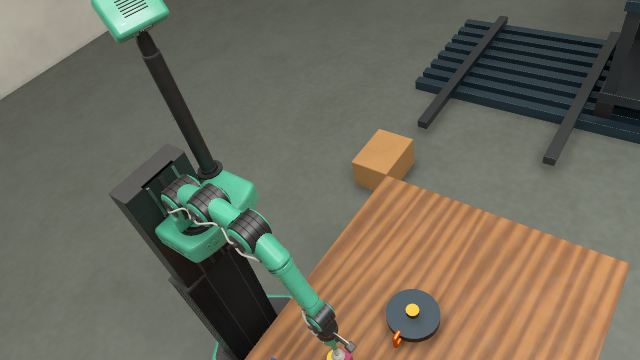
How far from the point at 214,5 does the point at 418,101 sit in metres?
3.116

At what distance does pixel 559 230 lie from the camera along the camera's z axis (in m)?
2.623

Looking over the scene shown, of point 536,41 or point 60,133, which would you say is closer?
point 536,41

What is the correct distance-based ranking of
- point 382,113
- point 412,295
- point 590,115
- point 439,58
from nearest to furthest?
point 412,295, point 590,115, point 382,113, point 439,58

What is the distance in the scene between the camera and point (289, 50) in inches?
176.99

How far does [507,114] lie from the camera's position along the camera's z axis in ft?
10.947

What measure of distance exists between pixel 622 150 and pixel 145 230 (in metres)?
2.865

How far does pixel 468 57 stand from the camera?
366.7 centimetres

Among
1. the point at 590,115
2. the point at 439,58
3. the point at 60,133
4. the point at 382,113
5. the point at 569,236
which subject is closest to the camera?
the point at 569,236

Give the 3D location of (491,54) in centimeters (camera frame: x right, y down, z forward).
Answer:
(136.6, -100.0, 372.1)

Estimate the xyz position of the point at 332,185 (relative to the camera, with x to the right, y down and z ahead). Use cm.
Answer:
(8.5, 3.7, 318.2)

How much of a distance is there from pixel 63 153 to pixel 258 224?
3.543 meters

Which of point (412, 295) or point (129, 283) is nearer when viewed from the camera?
point (412, 295)

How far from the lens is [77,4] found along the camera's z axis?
521.2 cm

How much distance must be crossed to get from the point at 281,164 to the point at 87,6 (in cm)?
354.6

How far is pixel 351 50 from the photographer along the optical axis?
4291mm

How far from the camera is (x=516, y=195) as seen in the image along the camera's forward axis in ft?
9.322

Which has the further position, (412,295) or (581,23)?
(581,23)

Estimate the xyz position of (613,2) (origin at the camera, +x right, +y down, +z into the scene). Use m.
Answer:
(2.536, -1.534, 4.037)

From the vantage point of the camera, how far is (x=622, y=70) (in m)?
2.798

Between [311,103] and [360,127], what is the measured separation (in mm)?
546

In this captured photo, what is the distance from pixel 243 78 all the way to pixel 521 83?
2.365 m

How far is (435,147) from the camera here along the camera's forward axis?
3246mm
